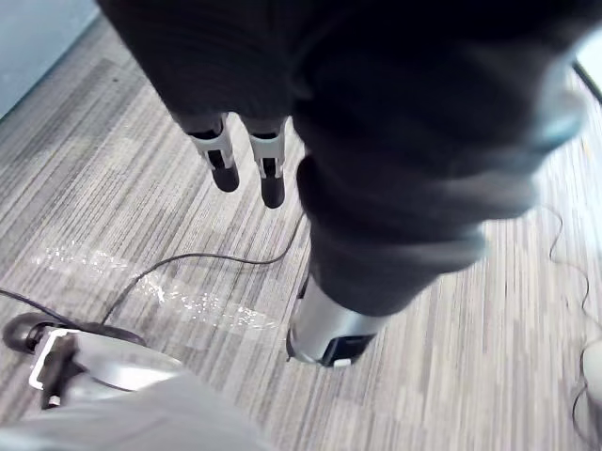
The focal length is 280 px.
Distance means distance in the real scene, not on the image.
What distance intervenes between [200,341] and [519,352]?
47.71 inches

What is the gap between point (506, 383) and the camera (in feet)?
3.40

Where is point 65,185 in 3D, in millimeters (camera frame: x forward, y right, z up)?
(532, -464, 97)

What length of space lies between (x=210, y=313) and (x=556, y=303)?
157.3cm

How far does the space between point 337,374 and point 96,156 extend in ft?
2.38

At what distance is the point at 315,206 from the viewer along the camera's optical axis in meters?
0.07

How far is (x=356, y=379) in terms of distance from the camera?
0.73 meters

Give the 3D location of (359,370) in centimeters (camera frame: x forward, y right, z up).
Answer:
(73.6, 13.2, -35.1)

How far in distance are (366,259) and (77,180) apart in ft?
2.19

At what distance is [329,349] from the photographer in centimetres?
12.3

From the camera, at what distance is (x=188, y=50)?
0.06 meters

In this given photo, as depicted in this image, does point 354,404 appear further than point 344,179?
Yes

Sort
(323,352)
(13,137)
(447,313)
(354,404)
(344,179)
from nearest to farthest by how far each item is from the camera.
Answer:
(344,179)
(323,352)
(13,137)
(354,404)
(447,313)

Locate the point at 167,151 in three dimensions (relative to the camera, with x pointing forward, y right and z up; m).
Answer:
(0.633, -0.318, 0.191)

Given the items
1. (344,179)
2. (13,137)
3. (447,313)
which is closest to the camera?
(344,179)

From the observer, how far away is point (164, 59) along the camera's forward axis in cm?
6.1

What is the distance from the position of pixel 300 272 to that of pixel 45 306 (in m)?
0.49

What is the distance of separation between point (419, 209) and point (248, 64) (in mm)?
50

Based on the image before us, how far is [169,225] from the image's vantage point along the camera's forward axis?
0.60 meters

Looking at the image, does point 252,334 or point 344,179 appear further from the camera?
point 252,334

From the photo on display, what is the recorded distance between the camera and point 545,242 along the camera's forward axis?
4.534 feet

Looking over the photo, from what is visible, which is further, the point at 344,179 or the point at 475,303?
the point at 475,303

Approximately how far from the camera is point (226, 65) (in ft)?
0.20
